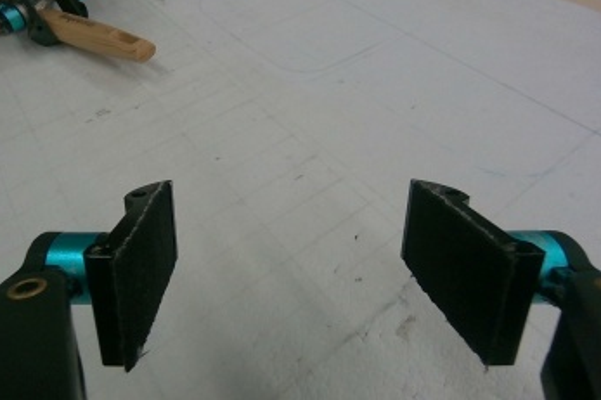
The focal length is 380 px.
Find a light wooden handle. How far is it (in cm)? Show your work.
Location: (78, 32)
Opposite edges: (90, 51), (99, 23)
Apparent span = sqrt((99 - 90)**2 + (51 - 23)**2) = 29 px
Physical span ~ 1.9 cm
Distance from the camera = focal length * physical span / apparent span = 380 * 1.9 / 29 = 24.9 cm
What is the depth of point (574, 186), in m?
0.18
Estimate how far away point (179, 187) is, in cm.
19.1
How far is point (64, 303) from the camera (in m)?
0.06
